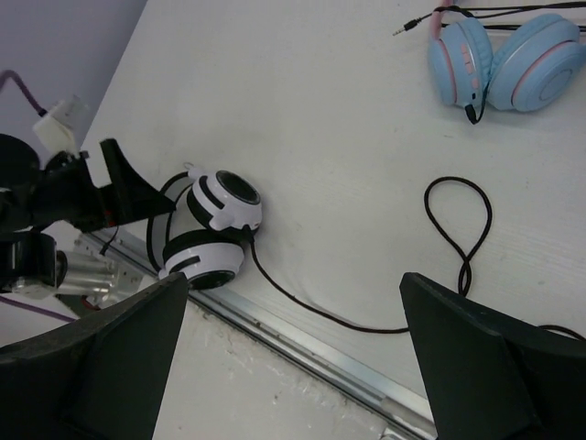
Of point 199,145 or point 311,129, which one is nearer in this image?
point 311,129

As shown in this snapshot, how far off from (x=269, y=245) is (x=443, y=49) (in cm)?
30.0

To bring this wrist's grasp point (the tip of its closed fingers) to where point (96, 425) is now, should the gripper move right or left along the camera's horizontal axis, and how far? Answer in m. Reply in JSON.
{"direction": "left", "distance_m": 0.044}

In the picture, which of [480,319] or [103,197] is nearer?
[480,319]

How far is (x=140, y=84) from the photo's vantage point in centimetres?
69.7

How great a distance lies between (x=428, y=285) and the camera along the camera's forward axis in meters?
0.122

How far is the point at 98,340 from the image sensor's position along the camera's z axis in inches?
3.24

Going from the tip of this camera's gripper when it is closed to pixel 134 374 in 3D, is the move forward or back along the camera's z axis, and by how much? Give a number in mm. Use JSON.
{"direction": "back", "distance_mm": 49}

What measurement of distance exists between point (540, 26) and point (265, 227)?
1.183 ft

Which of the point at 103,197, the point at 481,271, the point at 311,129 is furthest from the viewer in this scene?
the point at 311,129

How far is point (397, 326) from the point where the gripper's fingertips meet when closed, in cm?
27.4

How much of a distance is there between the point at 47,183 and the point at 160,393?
34.5 centimetres

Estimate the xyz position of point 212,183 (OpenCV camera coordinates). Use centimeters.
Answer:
(-10.2, -4.7, 43.2)

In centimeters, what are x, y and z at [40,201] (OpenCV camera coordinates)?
(-26.5, -2.2, 36.8)

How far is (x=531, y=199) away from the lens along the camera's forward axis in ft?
1.163

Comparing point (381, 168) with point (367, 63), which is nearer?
point (381, 168)

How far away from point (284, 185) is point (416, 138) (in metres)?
0.179

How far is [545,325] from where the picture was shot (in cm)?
32.5

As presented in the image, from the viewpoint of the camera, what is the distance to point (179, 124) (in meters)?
0.619

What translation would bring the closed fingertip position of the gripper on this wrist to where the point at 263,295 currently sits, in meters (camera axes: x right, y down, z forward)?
(-0.042, 0.071, 0.318)

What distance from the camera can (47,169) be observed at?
1.243 ft

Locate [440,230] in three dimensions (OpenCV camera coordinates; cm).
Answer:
(15.4, 0.8, 38.5)

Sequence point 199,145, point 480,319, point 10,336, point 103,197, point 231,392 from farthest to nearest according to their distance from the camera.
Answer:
point 10,336 > point 199,145 > point 231,392 > point 103,197 > point 480,319

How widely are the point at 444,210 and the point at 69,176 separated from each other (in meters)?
0.408

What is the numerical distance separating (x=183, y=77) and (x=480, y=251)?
56.0 cm

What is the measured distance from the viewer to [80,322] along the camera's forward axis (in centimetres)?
9.3

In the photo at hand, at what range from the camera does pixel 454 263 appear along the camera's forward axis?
0.373 metres
